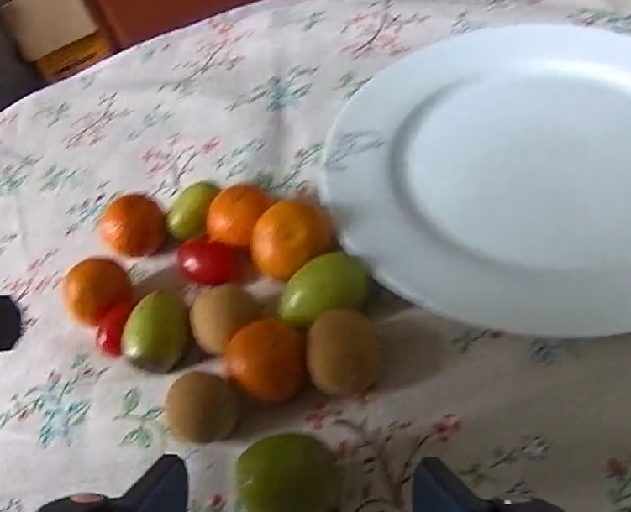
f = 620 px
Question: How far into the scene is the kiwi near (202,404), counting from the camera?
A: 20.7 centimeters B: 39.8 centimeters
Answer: A

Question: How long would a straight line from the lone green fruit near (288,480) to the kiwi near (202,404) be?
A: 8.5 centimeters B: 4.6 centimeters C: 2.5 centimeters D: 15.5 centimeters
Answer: B

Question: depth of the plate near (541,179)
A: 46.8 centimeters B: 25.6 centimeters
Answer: B

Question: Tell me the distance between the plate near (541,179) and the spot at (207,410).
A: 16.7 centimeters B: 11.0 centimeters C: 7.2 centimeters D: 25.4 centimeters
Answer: A

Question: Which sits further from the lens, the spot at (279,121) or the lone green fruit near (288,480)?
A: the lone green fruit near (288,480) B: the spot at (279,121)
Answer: B

